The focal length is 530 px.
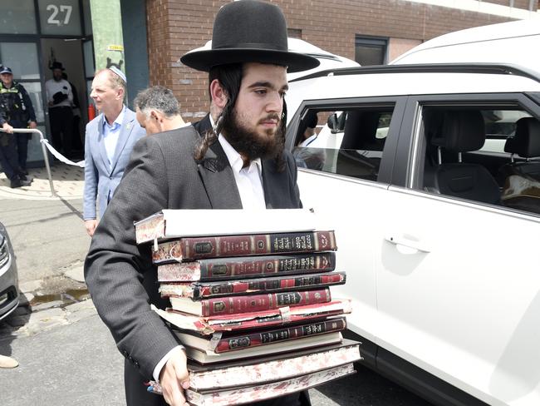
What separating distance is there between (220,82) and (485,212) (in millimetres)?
1396

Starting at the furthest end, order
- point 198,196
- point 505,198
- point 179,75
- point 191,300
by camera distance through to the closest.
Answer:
point 179,75 > point 505,198 > point 198,196 > point 191,300

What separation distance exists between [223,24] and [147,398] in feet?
3.54

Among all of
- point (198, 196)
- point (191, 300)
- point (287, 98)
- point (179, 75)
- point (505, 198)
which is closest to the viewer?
point (191, 300)

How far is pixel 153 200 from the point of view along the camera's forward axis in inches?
54.2

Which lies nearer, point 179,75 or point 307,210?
point 307,210

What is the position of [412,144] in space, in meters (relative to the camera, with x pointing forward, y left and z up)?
(2.70, -0.73, 0.30)

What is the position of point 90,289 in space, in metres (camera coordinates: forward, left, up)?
(1.32, 0.45, -0.22)

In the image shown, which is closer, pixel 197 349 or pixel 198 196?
pixel 197 349

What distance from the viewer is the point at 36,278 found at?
17.1ft

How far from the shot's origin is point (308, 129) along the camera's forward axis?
3.91 metres

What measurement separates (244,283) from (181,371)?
0.24m

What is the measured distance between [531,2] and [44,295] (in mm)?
16509

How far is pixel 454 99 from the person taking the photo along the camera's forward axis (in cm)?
250

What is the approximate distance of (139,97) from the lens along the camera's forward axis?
13.0ft

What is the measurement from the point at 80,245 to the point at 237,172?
5.11 meters

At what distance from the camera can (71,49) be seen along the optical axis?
41.4 ft

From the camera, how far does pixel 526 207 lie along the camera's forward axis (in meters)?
2.45

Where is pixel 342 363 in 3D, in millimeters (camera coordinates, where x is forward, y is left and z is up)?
(1361, -188, -414)

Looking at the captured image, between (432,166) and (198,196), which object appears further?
(432,166)

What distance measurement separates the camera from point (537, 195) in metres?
2.50

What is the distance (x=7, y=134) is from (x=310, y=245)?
867cm

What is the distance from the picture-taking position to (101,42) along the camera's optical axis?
5.49 m
